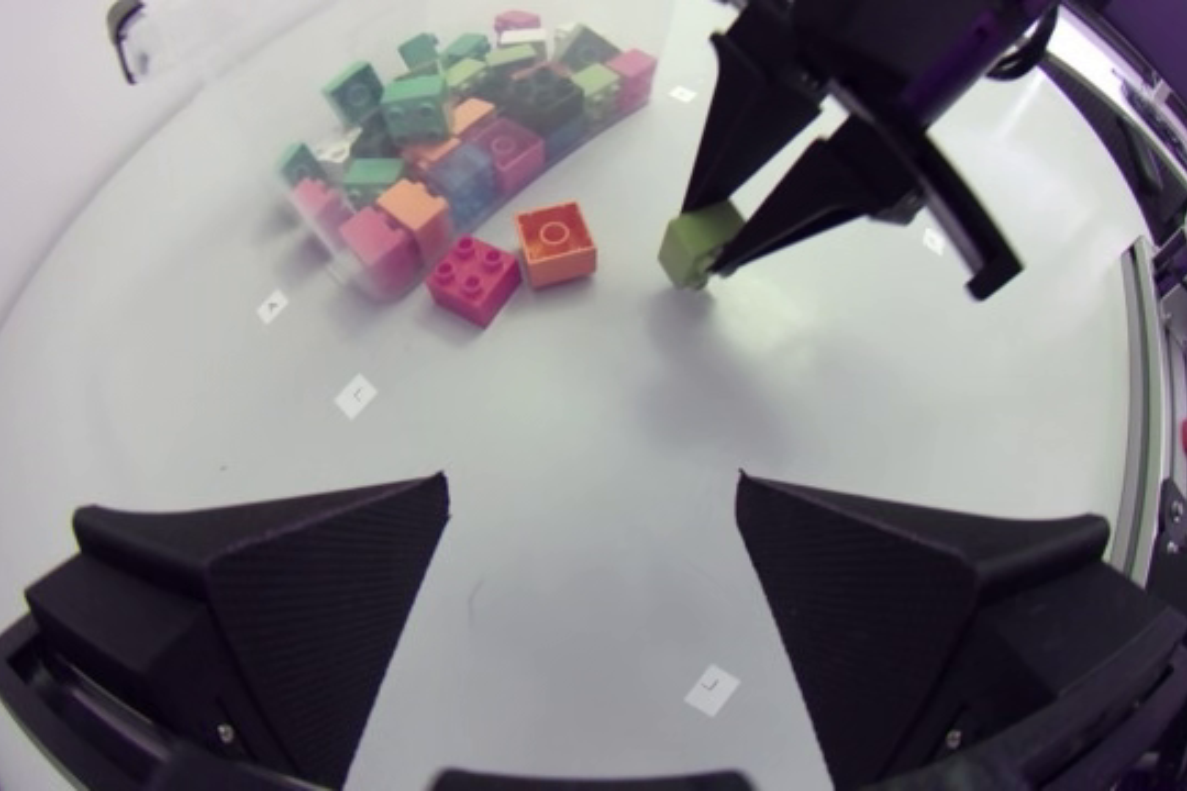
<question>Give your best guess for how wide the green brick at pixel <693, 242> is. Use inches. Tell me briefly.</question>
<answer>Roughly 0.9 in.</answer>
<question>Find the distance between the green brick at pixel <693, 242> and the camera. Use inches. Answer in a sentence.</question>
<answer>I'd say 7.5 in.</answer>
